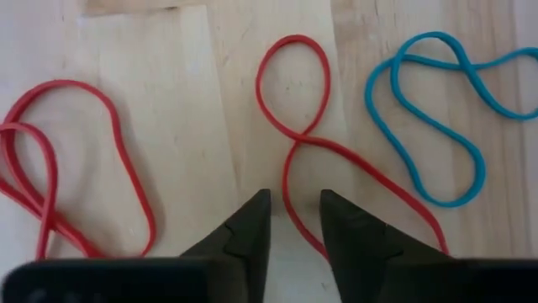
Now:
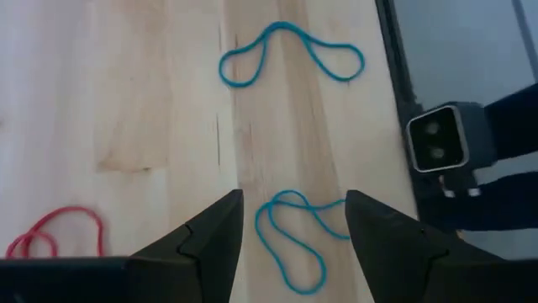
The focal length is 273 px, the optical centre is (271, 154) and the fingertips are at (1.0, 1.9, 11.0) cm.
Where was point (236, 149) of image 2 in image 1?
out of view
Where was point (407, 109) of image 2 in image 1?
out of view
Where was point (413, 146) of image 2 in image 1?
out of view
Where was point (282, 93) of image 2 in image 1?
out of view
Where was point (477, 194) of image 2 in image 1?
out of view
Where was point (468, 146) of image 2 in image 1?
out of view
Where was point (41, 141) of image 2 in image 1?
out of view
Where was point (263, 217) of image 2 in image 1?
[381, 86]
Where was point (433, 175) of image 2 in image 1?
out of view
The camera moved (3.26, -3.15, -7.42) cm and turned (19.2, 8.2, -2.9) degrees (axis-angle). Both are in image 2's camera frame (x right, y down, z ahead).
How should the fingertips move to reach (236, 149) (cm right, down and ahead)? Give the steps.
Match in image 1: out of view, so can't triangulate
Estimated depth: about 19.3 cm
Right of the camera = (x - centre x) * depth / focal length = (236 - 271) * 19.3 / 273 = -2.5 cm
Down from the camera = (y - centre y) * depth / focal length = (149 - 154) * 19.3 / 273 = -0.4 cm
Offset = (right, down, depth) - fingertips = (-2.5, -0.4, 19.3) - (1.0, 1.9, 11.0) = (-3.5, -2.3, 8.3) cm
Would closing now pinch that exact spot? no
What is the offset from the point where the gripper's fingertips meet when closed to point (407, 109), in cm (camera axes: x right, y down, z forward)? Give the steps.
Match in image 1: out of view, so can't triangulate
Estimated depth: about 22.9 cm
Right of the camera = (x - centre x) * depth / focal length = (407 - 271) * 22.9 / 273 = 11.4 cm
Down from the camera = (y - centre y) * depth / focal length = (109 - 154) * 22.9 / 273 = -3.8 cm
Offset = (right, down, depth) - fingertips = (11.4, -3.8, 22.9) - (1.0, 1.9, 11.0) = (10.4, -5.7, 11.9) cm
Would closing now pinch that exact spot? no
